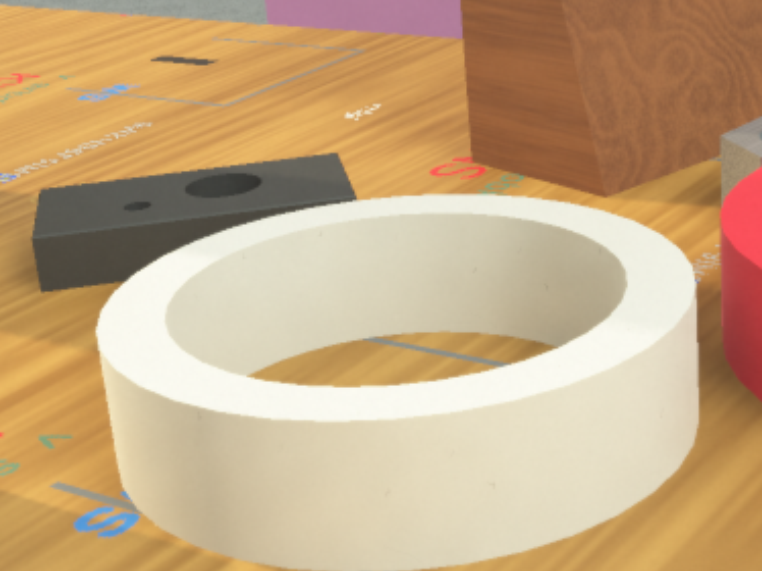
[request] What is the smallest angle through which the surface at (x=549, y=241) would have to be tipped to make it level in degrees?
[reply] 90
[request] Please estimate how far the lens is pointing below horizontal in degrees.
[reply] 21
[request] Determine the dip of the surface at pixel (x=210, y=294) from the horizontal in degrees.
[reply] 90
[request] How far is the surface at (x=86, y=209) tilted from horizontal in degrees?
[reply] 0
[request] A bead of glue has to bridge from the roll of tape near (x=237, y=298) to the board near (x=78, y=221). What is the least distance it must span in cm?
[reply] 3.8
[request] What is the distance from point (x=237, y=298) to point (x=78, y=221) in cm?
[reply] 7.3
